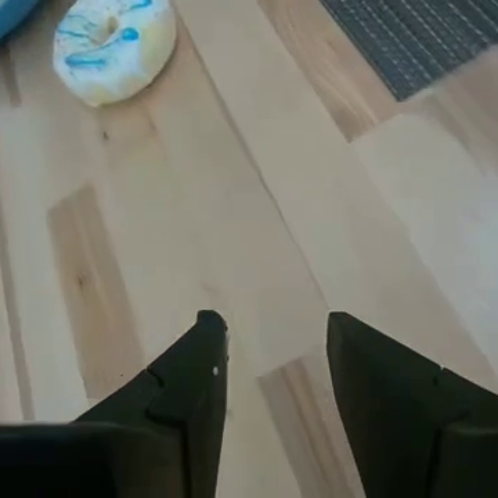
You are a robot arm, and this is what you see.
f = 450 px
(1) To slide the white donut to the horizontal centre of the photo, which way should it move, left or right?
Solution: right
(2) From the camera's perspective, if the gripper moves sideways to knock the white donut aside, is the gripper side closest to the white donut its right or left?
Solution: left
